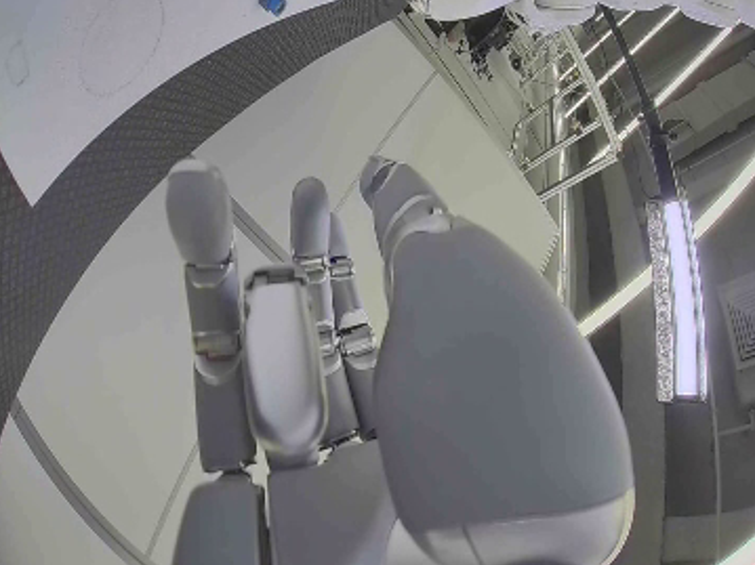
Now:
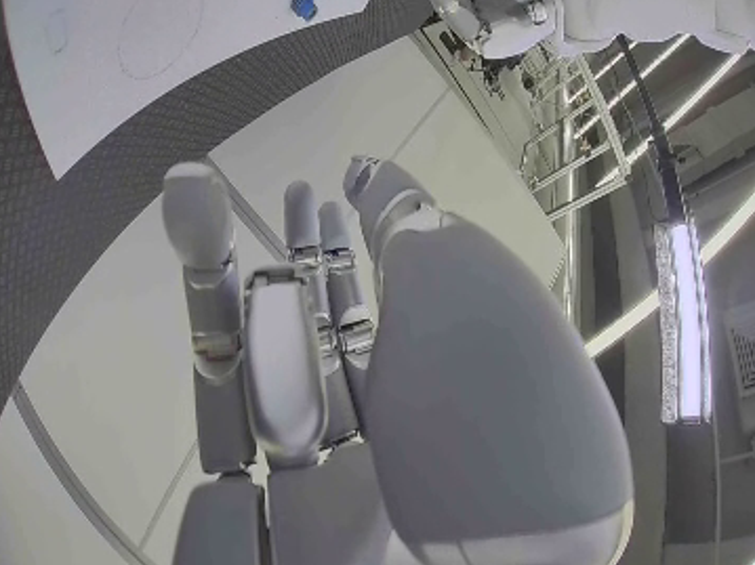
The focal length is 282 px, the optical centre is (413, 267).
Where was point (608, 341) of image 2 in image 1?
[603, 318]
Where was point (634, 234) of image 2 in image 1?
[626, 210]
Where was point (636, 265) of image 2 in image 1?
[629, 241]
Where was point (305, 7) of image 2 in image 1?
[274, 1]
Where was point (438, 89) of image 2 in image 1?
[425, 73]
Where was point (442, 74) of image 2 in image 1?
[429, 58]
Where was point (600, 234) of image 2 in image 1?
[593, 211]
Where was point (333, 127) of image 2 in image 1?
[318, 118]
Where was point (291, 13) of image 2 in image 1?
[259, 9]
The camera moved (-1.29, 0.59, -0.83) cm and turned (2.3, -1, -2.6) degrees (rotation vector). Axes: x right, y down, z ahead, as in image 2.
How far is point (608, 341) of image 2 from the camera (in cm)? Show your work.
Same point in image 1: (603, 318)
Lens distortion: too large to triangulate
Estimated depth ≈ 161.6 cm
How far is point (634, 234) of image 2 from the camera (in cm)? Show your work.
Same point in image 1: (626, 210)
Lens distortion: too large to triangulate
Estimated depth ≈ 218.1 cm
